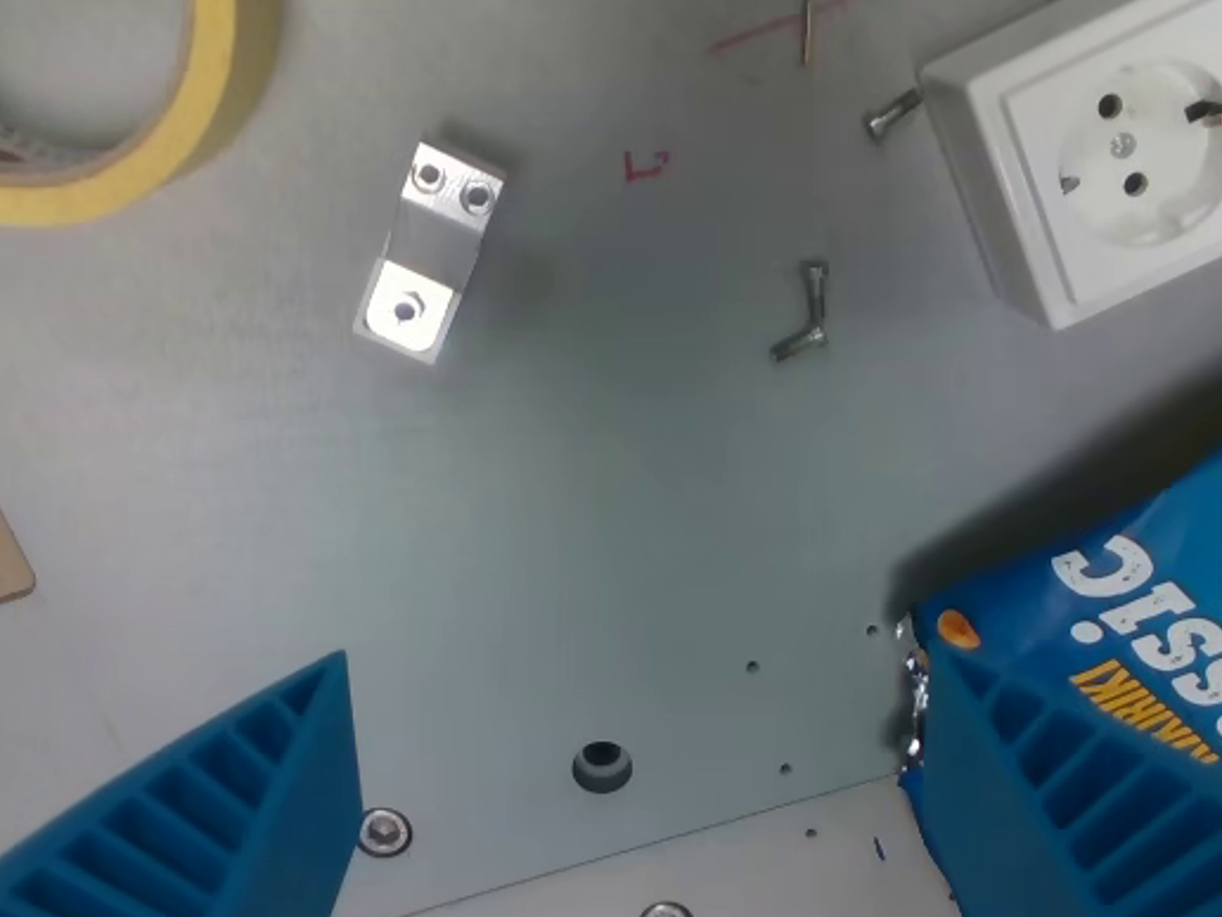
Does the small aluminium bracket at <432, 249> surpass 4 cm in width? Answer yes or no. No.
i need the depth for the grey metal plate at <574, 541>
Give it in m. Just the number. 0.401
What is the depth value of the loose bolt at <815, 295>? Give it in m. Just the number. 0.373
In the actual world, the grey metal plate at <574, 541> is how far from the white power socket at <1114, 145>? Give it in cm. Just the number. 17.0
